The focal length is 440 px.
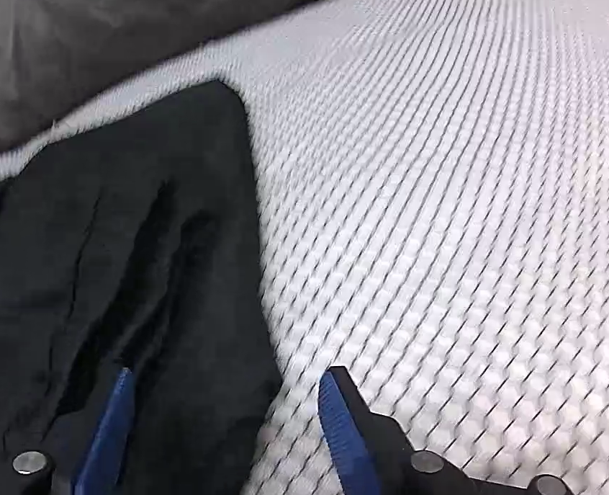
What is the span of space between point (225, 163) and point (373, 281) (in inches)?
4.57

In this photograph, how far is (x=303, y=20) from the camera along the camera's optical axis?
0.428 meters

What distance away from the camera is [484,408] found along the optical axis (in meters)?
0.130

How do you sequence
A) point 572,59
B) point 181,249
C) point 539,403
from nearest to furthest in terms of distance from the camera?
point 539,403 < point 181,249 < point 572,59

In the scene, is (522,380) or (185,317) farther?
(185,317)

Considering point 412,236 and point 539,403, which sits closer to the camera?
point 539,403

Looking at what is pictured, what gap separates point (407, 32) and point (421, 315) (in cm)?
27.9

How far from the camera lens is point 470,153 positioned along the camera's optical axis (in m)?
0.215

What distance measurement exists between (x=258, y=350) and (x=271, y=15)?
1.354 feet

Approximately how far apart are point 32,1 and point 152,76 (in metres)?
0.184

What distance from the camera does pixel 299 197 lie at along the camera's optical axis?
0.757 ft

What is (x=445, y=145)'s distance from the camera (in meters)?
0.225

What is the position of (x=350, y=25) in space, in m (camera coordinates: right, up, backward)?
(0.051, 0.211, -0.386)

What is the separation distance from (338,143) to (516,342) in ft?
0.515

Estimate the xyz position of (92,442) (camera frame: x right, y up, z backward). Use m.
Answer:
(-0.041, -0.039, -0.074)

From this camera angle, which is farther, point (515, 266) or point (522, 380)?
point (515, 266)

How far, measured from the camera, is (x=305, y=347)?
16.8cm

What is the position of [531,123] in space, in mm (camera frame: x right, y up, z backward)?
(130, 69, -219)

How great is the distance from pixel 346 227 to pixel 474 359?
0.088 m

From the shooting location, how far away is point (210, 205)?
0.223 meters

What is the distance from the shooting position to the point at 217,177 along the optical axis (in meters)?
0.239

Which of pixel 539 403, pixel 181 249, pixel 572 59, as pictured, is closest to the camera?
pixel 539 403

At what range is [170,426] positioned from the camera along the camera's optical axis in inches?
5.85
